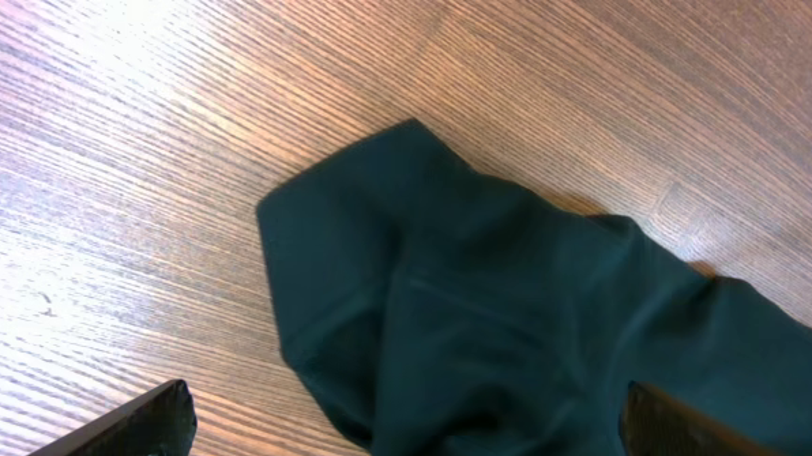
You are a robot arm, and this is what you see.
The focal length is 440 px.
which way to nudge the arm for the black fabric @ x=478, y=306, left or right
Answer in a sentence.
For alignment with the black fabric @ x=478, y=306, the direction of travel is right.

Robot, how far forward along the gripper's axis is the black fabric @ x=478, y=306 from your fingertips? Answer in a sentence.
The fingertips would come level with the black fabric @ x=478, y=306 after a forward move of 135 millimetres.

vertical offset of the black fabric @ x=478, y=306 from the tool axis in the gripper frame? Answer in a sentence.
The TCP, moving up or down in the gripper frame to center on the black fabric @ x=478, y=306, needs to go 66 millimetres down.

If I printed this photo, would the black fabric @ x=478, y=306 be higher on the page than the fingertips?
Yes.

